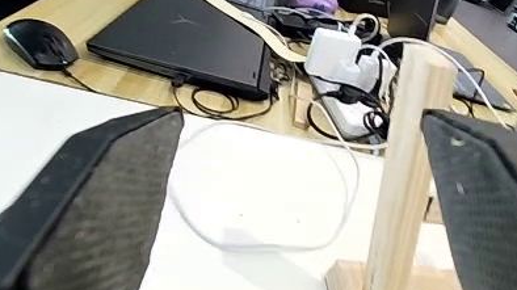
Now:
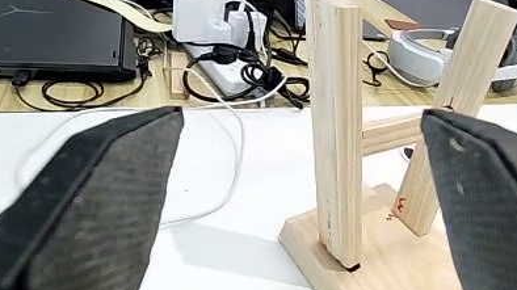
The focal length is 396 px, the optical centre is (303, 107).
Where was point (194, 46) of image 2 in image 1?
[322, 81]
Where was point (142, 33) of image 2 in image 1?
[277, 59]
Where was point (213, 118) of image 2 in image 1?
[329, 155]
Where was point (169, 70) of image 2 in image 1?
[295, 98]
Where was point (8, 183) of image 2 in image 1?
hidden
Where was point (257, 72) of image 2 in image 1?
[378, 120]
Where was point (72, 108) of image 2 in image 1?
[213, 116]
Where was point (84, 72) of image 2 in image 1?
[227, 86]
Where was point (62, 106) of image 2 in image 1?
[205, 112]
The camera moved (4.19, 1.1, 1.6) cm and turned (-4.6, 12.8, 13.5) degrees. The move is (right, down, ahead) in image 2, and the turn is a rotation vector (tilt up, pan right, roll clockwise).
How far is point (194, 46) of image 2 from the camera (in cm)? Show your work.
Match in image 1: (322, 81)
Lens distortion: small
With the camera's turn undone = (322, 81) rotated by (4.6, -12.8, -13.5) degrees = (223, 55)
Parallax in x = 223 - 194 = 29 px
Pixels from centre = 223 - 303 = -80 px
Depth = (focal length * move right - pixels from centre * move ahead) / parallax = (396 * 4.19 - (-80) * 1.6) / 29 = (1659.24 - (-128)) / 29 = 1787.24 / 29 = 61.6 cm
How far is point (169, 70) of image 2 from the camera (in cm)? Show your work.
Match in image 1: (295, 98)
Lens distortion: small
With the camera's turn undone = (295, 98) rotated by (4.6, -12.8, -13.5) degrees = (199, 78)
Parallax in x = 199 - 169 = 30 px
Pixels from centre = 199 - 303 = -104 px
Depth = (focal length * move right - pixels from centre * move ahead) / parallax = (396 * 4.19 - (-104) * 1.6) / 30 = (1659.24 - (-166.4)) / 30 = 1825.64 / 30 = 60.9 cm
